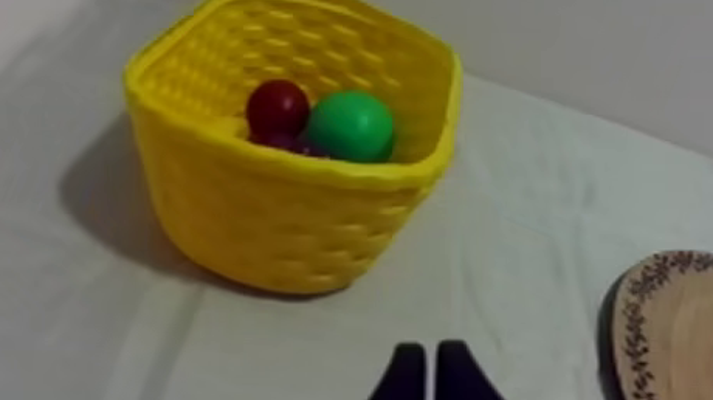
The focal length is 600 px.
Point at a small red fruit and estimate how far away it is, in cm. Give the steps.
Location: (278, 107)
Endpoints: (247, 107), (309, 107)
Span in pixels = 309 - 247 = 62 px
Physical span: about 4.6 cm
Depth = focal length * physical span / span in pixels = 600 * 4.6 / 62 = 44.5 cm
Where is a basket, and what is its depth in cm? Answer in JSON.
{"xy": [285, 211], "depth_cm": 29.1}
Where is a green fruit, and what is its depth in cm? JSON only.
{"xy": [351, 126], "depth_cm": 41.2}
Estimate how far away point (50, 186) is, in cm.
35.1
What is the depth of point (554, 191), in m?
0.54
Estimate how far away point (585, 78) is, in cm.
68.2
